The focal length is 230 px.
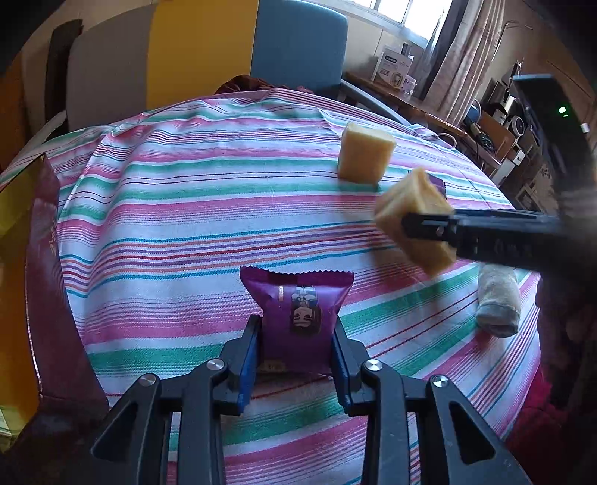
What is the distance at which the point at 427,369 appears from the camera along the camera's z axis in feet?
0.420

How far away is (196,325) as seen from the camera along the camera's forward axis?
0.118 m

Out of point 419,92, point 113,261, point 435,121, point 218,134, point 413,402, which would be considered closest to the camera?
point 413,402

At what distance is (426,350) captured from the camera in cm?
13.7

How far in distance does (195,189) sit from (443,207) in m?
0.215

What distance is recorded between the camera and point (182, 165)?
198 millimetres

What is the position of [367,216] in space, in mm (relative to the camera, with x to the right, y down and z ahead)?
(71, -42, 210)

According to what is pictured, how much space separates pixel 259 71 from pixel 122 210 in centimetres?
78.5

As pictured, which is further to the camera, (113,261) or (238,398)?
(113,261)

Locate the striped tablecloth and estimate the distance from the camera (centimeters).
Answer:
(187, 209), 16.6 centimeters

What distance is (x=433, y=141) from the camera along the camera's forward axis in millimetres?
523

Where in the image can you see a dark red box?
(49, 261)

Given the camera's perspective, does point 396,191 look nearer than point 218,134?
Yes

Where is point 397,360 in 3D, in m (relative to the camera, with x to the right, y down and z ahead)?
(0.069, 0.066, 0.130)

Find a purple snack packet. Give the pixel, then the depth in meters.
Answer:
[299,317], 0.095 meters

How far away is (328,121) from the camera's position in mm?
328

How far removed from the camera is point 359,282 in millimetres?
161

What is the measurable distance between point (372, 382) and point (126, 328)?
12.7 centimetres

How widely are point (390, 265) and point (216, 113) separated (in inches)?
12.21

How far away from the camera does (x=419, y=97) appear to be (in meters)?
1.057
